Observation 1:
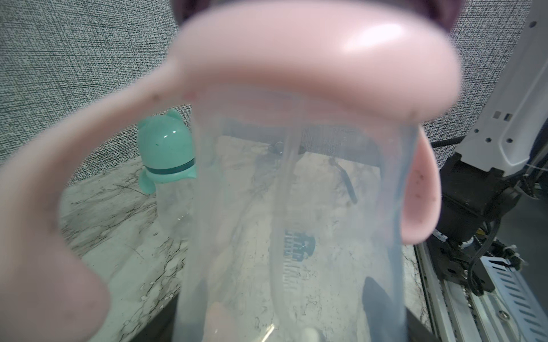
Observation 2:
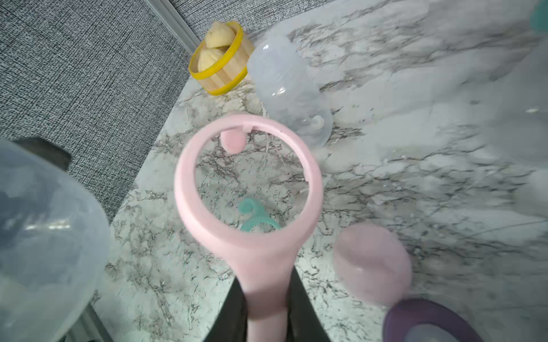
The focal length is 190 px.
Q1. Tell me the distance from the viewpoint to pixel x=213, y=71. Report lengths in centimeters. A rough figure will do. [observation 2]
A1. 44 cm

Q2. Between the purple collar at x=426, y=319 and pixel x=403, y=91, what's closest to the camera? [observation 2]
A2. The purple collar at x=426, y=319

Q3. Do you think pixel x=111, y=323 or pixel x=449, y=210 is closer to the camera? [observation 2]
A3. Pixel x=449, y=210

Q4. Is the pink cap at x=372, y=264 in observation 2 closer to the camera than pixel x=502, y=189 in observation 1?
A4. Yes

